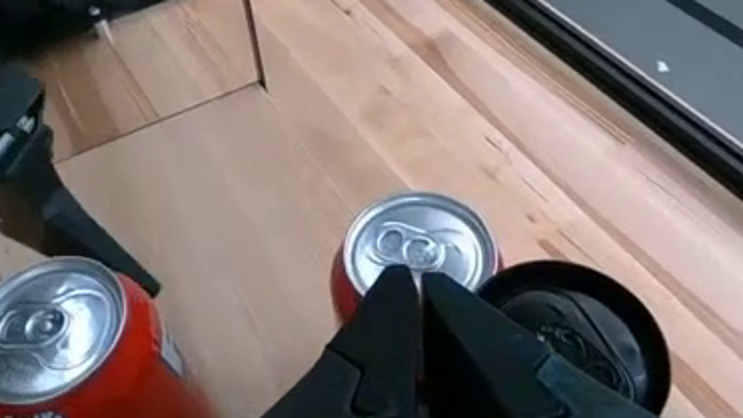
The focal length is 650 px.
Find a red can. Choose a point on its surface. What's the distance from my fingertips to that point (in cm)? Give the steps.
Where the fingertips would meet: pixel (433, 292), depth ≈ 10.9 cm
Red can: pixel (418, 231), depth ≈ 23.7 cm
Forward = object depth - fingertip depth = 23.7 - 10.9 = 12.8 cm
Right of the fingertips ≈ 0.7 cm
Down from the fingertips ≈ -0.1 cm
Distance = √(forward² + right² + down²) = √(12.8² + 0.7² + (-0.1)²) = 12.8 cm
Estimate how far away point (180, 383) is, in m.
0.248
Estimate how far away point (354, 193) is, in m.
0.461
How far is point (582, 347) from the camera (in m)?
0.169
